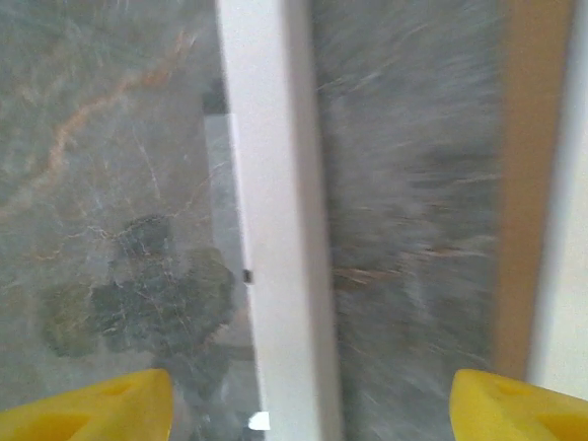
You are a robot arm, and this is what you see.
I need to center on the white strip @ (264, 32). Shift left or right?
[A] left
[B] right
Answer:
A
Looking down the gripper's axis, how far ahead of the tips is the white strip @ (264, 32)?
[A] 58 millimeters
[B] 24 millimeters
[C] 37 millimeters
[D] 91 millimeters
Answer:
A
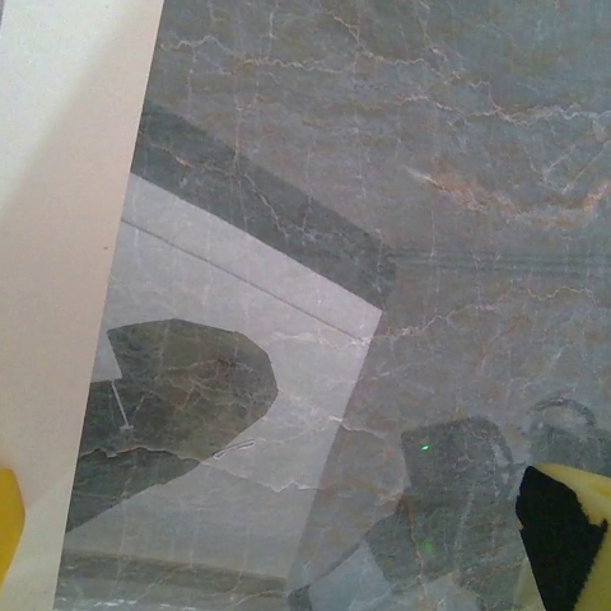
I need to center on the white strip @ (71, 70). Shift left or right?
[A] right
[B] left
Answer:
B
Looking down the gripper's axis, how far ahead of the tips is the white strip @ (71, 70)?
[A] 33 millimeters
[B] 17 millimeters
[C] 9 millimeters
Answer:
A
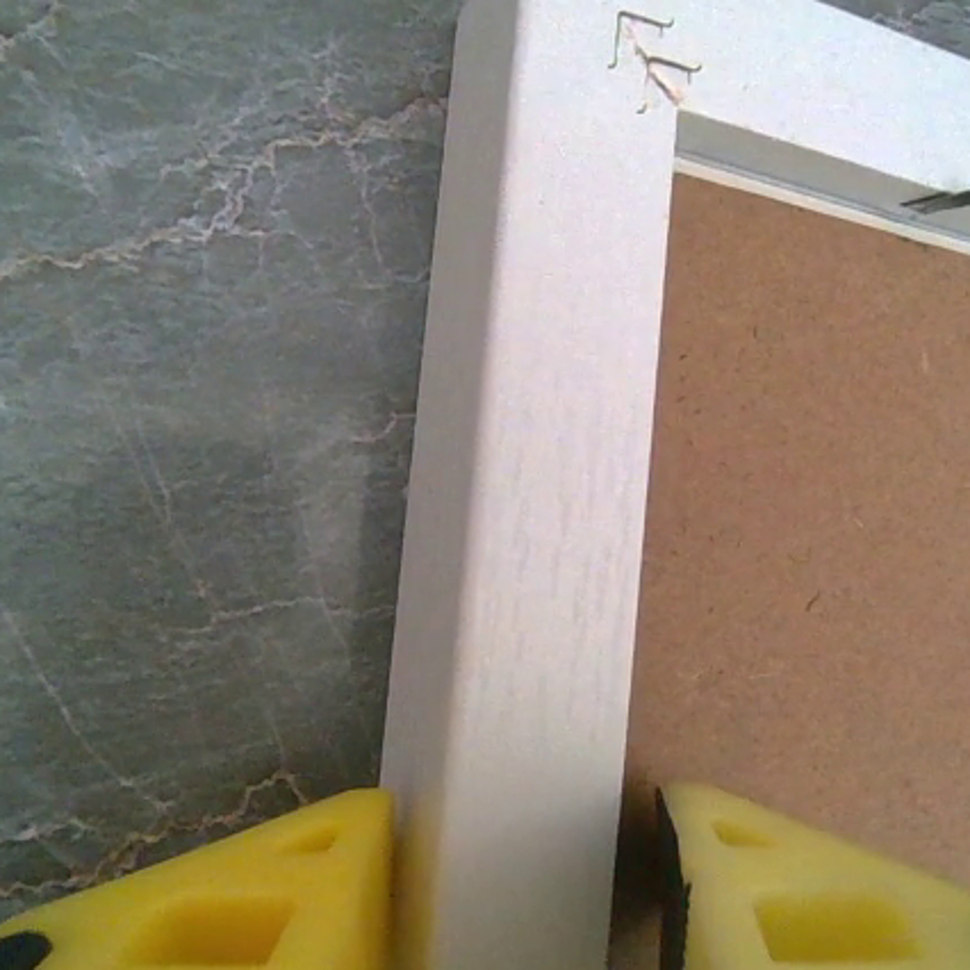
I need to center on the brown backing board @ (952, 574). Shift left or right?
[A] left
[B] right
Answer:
B
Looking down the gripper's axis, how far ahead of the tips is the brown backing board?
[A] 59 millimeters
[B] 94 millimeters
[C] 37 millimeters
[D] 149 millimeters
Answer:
C
